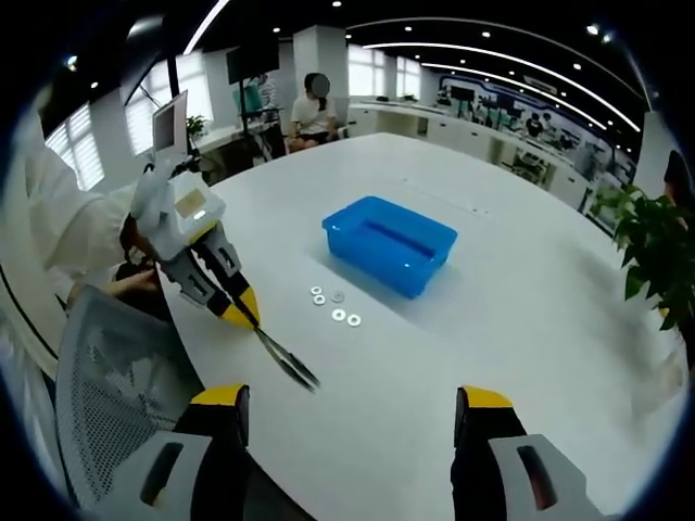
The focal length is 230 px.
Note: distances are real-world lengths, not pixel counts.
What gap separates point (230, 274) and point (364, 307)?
162mm

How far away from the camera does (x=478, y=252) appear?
35.4cm

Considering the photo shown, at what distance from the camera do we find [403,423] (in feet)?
0.601

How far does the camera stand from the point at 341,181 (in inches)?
21.32

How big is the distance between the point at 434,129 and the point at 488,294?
2.676 meters

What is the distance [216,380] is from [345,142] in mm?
964

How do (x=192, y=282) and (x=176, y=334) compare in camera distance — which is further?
(x=176, y=334)

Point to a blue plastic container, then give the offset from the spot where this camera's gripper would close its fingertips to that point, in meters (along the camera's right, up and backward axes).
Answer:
(388, 245), offset (0.057, 0.114, -0.232)

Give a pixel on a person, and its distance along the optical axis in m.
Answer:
(315,107), 1.649 m

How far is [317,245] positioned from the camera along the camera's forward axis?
36.3cm

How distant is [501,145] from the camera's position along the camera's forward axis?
7.168ft

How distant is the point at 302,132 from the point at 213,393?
2.257 metres

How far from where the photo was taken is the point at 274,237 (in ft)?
1.259

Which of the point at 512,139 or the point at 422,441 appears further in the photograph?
the point at 512,139

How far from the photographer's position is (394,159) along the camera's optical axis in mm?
688

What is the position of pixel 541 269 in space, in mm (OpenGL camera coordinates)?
(365, 17, -325)

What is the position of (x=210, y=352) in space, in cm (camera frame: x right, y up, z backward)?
(-17.0, -9.0, -23.2)

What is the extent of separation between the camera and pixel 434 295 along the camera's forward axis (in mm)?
291

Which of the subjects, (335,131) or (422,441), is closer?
(422,441)
